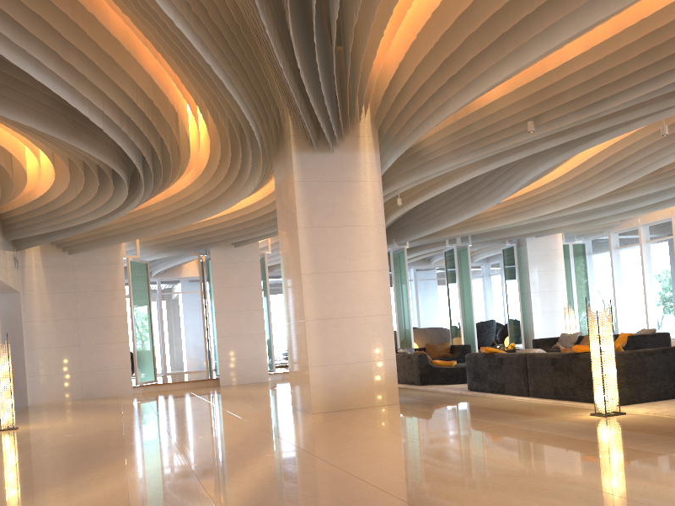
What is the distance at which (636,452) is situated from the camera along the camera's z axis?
5.06m

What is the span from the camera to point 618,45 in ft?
26.3

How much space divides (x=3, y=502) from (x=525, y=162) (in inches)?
386

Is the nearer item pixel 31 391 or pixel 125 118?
pixel 125 118

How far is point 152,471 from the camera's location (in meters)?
6.18

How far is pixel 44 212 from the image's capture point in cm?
1460

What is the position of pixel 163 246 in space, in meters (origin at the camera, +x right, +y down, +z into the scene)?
(-4.45, -0.15, 19.79)

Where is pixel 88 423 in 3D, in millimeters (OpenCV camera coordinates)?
(-3769, 2585, 11475)

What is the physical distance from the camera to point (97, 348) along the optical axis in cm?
1862

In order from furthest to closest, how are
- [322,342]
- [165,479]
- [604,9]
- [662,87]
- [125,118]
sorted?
[322,342]
[125,118]
[662,87]
[604,9]
[165,479]

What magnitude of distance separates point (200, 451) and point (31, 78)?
4247mm

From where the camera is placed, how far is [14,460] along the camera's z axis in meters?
7.71

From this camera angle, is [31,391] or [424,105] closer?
[424,105]

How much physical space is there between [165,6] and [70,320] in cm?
1410

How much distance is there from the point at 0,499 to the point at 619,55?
735 centimetres

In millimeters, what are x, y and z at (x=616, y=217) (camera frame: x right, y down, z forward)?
(7292, -943, 19203)

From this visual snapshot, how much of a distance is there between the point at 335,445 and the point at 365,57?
4.65 meters

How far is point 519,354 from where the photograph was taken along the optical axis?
966 centimetres

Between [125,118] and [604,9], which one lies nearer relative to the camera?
[604,9]

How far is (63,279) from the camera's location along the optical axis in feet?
61.1

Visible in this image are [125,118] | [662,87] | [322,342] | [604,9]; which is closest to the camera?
[604,9]

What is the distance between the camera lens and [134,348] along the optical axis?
18884 mm

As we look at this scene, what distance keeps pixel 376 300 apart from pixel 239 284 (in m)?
9.65
